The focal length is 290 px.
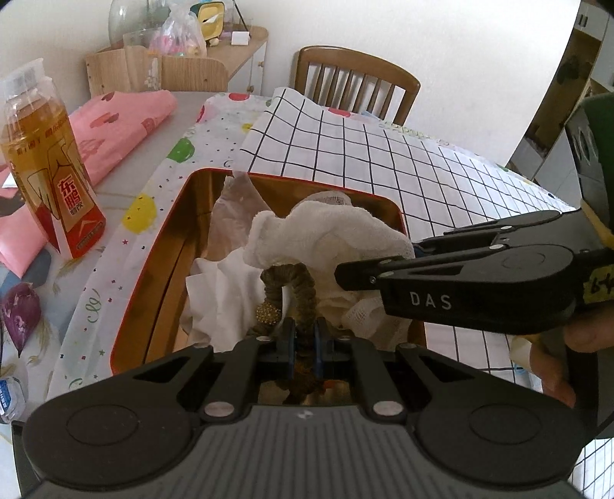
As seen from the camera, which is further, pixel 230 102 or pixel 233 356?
pixel 230 102

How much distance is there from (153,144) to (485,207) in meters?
0.52

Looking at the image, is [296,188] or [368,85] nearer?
[296,188]

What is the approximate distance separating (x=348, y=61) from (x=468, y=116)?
0.63 meters

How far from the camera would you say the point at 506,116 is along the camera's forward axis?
1010 millimetres

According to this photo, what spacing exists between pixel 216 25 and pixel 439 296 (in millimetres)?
962

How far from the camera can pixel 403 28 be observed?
801mm

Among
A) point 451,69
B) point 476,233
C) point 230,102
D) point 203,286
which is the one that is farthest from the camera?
point 451,69

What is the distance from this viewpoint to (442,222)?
13.65 inches

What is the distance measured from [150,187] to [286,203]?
16.7cm

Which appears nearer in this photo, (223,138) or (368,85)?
(223,138)

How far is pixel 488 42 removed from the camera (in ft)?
2.47

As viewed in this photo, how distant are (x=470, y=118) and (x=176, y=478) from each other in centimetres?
146.5

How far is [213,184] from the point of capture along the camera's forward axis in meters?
0.24

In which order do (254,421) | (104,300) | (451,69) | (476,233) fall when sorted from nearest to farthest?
(254,421), (476,233), (104,300), (451,69)

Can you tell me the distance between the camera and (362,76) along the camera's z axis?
940mm

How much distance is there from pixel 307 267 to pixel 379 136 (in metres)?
0.40

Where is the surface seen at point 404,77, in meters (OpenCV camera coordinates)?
(0.357, -0.633, 0.836)

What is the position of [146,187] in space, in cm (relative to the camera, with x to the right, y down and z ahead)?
(-18.1, -7.9, 28.8)

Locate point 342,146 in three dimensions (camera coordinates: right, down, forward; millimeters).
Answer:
(56, -164, 407)

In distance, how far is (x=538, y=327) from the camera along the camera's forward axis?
0.07 metres

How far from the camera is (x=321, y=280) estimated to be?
0.505 ft

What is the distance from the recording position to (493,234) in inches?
5.54
